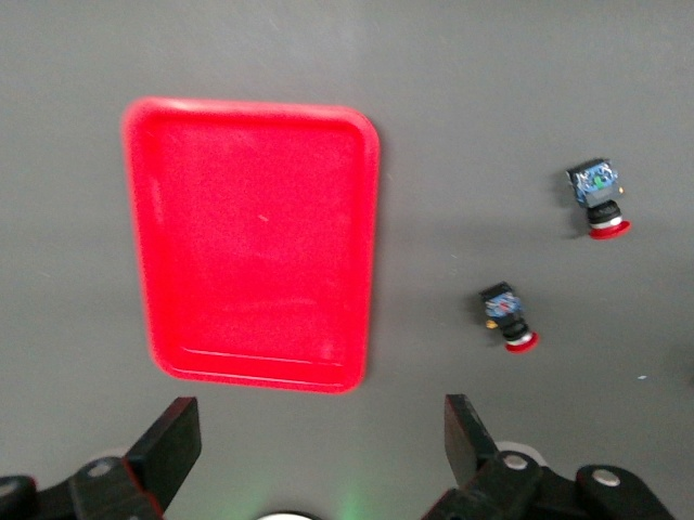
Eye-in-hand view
the spot at (x=133, y=119)/the spot at (x=647, y=453) closer to camera:
The spot at (x=133, y=119)
the spot at (x=69, y=416) camera range:
0.606 meters
depth of the spot at (x=153, y=73):
0.438 meters
which nearer the spot at (x=624, y=281) or the spot at (x=312, y=408):
The spot at (x=624, y=281)
